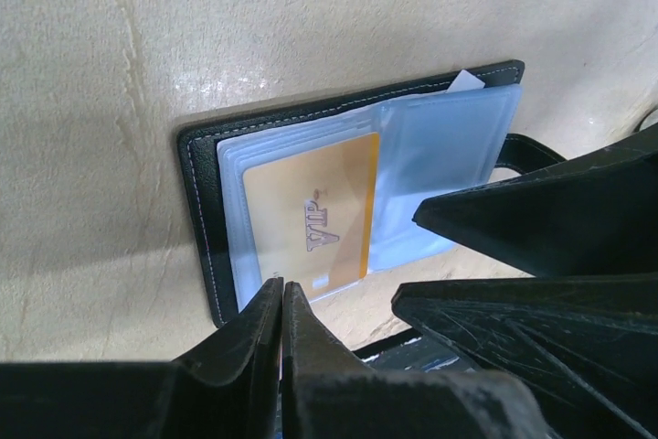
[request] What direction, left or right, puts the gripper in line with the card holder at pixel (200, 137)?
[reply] Left
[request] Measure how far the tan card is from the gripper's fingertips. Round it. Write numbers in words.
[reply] Four centimetres
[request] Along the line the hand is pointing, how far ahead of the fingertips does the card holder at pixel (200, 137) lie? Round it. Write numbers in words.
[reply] Two centimetres
